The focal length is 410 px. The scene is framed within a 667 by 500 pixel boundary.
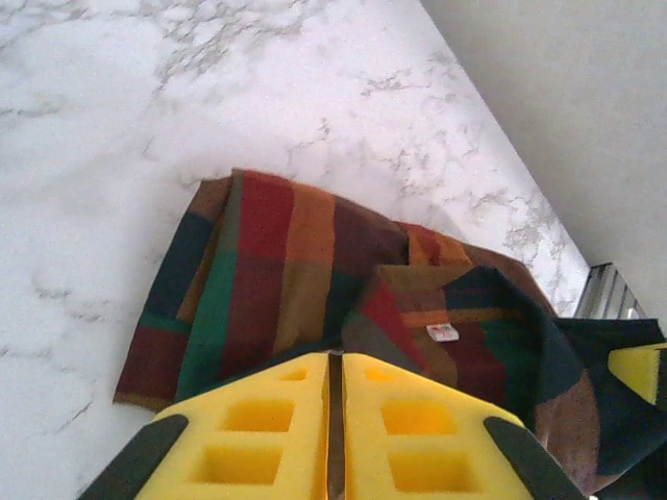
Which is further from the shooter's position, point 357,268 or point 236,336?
point 357,268

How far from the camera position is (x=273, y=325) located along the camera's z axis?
238 mm

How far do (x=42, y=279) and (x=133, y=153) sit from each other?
9.2cm

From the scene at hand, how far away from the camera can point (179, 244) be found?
230 mm

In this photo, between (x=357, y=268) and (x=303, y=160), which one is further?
(x=303, y=160)

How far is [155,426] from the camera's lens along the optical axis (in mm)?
62

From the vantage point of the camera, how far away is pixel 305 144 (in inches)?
13.26

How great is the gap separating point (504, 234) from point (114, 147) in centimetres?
40.1

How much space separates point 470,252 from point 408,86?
0.660 ft

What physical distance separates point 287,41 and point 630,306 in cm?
61.0

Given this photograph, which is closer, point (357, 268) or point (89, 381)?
point (89, 381)

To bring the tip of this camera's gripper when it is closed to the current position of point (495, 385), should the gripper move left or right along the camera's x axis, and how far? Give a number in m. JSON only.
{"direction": "right", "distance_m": 0.103}

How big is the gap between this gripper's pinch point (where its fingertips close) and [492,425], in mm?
41

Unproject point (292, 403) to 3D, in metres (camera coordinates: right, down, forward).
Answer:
(-0.007, 0.026, 0.069)

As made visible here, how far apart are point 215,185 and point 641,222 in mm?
583

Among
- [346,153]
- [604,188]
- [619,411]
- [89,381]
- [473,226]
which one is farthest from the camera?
[604,188]

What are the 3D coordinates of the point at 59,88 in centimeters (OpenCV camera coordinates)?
(-16.3, -9.6, 24.1)

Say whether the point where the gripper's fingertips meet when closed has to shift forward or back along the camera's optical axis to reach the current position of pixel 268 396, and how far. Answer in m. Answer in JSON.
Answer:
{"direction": "back", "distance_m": 0.024}

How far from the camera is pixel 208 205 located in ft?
0.784

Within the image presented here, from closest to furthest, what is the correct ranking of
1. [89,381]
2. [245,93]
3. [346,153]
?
[89,381] < [245,93] < [346,153]

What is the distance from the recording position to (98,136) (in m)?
0.245

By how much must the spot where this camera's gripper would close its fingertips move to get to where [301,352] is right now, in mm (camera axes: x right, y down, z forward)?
(-19, 31, 143)

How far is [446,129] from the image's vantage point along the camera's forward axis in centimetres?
46.0

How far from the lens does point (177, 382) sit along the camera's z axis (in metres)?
0.212

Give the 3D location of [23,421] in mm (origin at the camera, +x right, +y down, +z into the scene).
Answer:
(-146, 82, 191)

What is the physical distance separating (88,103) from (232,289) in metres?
0.147

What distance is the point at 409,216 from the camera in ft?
1.254
